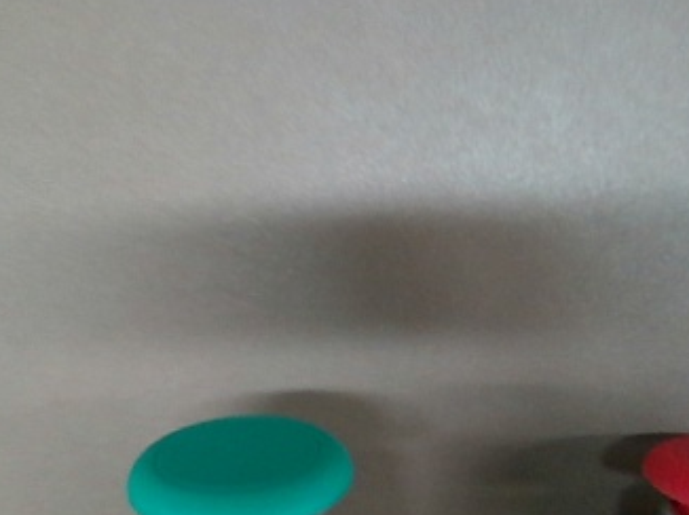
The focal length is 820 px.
How much distance separates the camera from the point at (491, 231)? (Unit: millimeters) Roughly is fine. Leave out the unit.

186

How far back from the lens is the point at (127, 153)? (Unit: millimeters) Roughly is fine. Leave out the unit.

196

Does the gap between the lens and the point at (254, 385) exceed 460 mm? Answer yes or no.

no

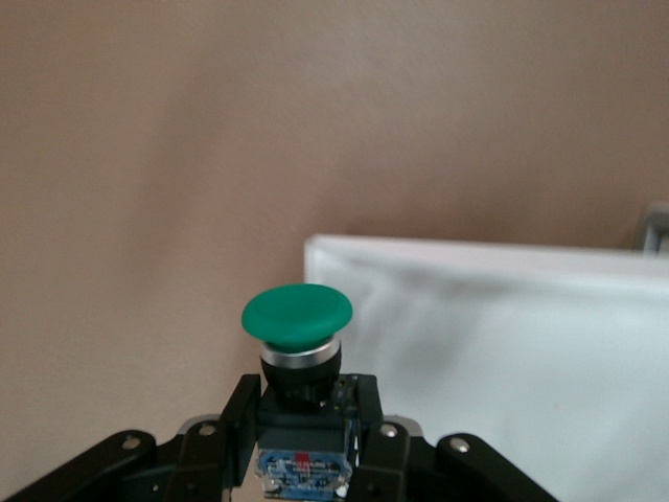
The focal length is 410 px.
How much distance separates the camera from the point at (631, 52)? (Unit: millimeters) Roughly is fine. Leave out the unit.

231

How far back from the lens is the point at (151, 163)? (Unit: millimeters) Roughly is fine. Leave out the unit.

281

Does the gap between the lens and the point at (264, 445) exceed 300 mm? Answer yes or no.

no

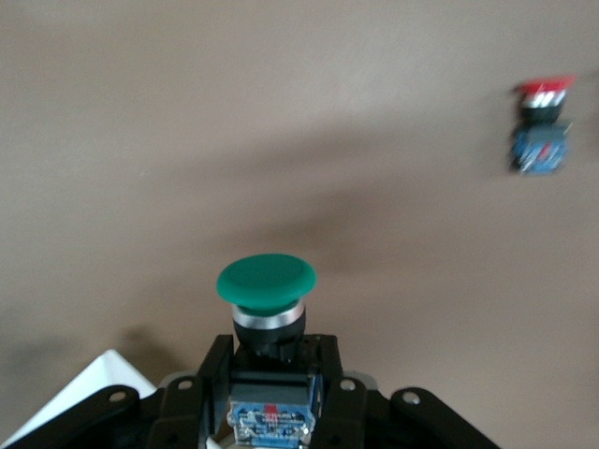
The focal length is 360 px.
How much distance separates the camera from the point at (448, 133)? (Unit: millimeters) Roughly is fine. Leave out the unit.

344

How far back from the lens is the point at (376, 166)? (Unit: millimeters) Roughly is fine. Leave out the unit.

361

Does the gap between the lens and the point at (571, 64) exceed 500 mm? Answer yes or no.

no

